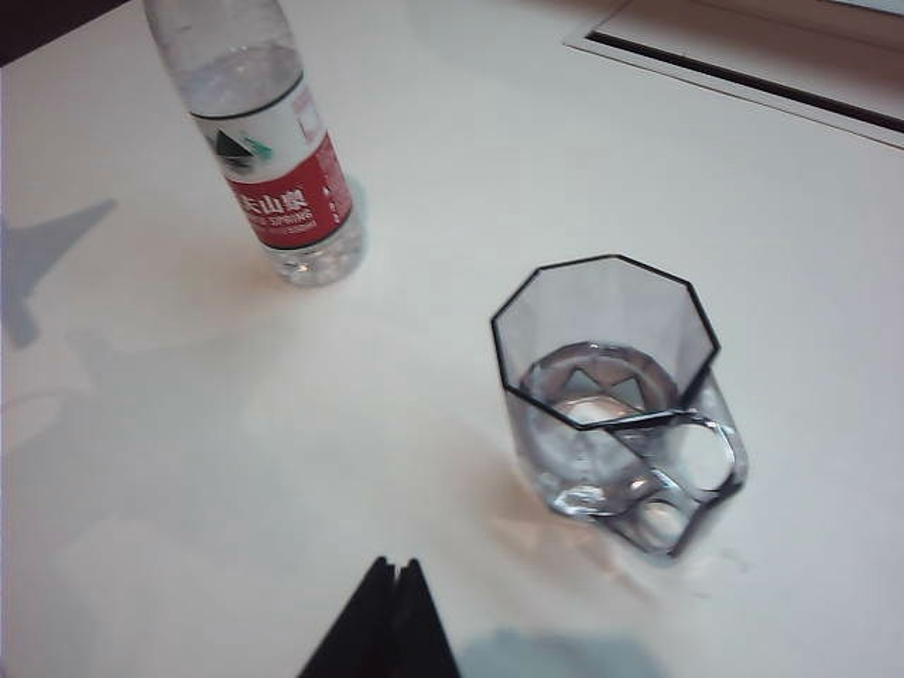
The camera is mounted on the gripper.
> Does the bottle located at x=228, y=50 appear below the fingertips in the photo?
no
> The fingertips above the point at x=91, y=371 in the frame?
no
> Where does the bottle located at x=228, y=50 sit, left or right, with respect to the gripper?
left
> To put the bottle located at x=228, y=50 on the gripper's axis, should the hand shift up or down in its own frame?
up
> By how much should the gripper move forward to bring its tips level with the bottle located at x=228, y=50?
0.240m
